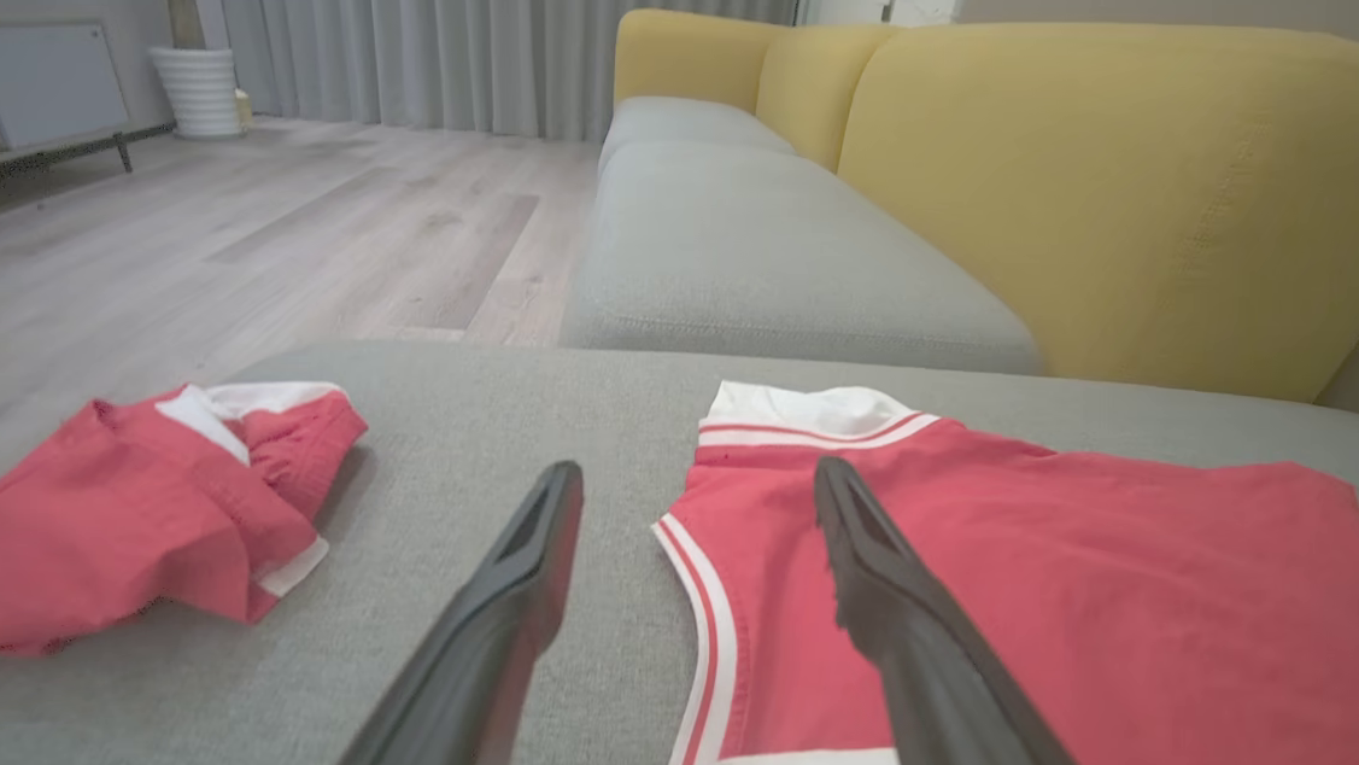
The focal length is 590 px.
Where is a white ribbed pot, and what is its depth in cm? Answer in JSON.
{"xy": [192, 70], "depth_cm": 246.8}
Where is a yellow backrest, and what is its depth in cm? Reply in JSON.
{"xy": [1178, 179], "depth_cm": 57.8}
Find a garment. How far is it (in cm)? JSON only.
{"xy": [154, 507], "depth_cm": 20.5}
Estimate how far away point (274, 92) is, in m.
3.23
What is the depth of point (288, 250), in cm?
157.7
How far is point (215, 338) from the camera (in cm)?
114.4
